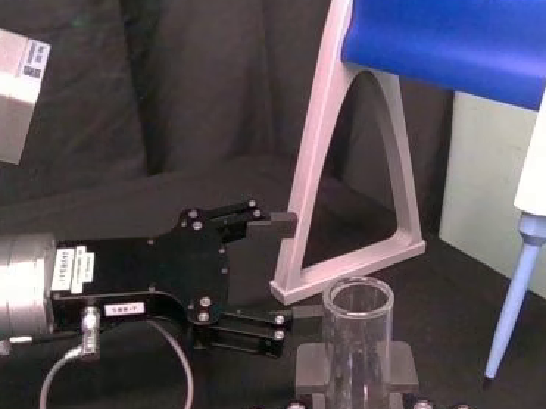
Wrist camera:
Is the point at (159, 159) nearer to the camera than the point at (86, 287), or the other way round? point at (86, 287)
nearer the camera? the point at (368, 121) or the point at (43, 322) point at (43, 322)
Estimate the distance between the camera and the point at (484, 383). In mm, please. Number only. 417
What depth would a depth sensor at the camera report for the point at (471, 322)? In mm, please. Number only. 481
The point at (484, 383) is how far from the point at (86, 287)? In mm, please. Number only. 283
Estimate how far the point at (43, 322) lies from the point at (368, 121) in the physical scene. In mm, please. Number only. 685
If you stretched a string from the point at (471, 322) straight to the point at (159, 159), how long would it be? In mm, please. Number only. 496
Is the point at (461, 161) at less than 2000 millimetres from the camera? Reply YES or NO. YES.
